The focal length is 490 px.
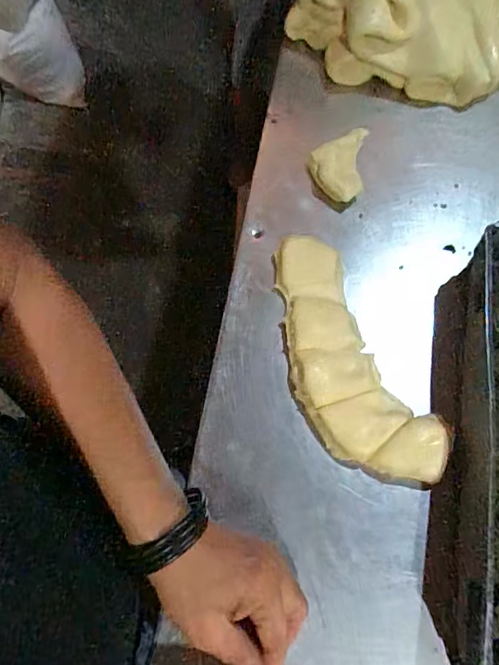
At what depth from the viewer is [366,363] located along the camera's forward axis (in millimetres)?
421

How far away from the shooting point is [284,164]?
1.840 ft

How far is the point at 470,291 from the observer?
43.1cm

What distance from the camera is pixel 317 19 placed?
0.529 metres

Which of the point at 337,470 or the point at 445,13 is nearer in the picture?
the point at 337,470

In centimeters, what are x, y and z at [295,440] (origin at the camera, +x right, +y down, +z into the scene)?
(4.0, 9.1, 41.9)

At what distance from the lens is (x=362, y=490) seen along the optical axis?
40.3 cm

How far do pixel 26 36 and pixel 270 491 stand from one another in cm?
159.9

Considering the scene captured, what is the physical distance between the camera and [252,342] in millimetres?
452

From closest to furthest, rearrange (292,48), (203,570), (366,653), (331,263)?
(203,570), (366,653), (331,263), (292,48)

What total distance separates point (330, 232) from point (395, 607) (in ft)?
1.095

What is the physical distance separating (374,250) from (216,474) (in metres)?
0.263

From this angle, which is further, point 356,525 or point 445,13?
point 445,13

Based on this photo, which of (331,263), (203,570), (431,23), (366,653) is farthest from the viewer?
(431,23)

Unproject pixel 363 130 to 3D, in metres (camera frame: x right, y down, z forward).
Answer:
(0.120, -0.213, 0.496)

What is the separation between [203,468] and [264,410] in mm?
69

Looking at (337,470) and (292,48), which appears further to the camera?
(292,48)

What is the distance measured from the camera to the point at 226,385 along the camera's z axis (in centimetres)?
43.8

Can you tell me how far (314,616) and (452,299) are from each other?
28.5 centimetres

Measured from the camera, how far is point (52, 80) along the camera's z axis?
5.032 feet

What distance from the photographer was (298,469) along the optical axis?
412mm

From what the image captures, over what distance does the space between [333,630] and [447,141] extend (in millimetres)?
471

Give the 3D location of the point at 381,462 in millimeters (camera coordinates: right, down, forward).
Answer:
(108, 106, 402)
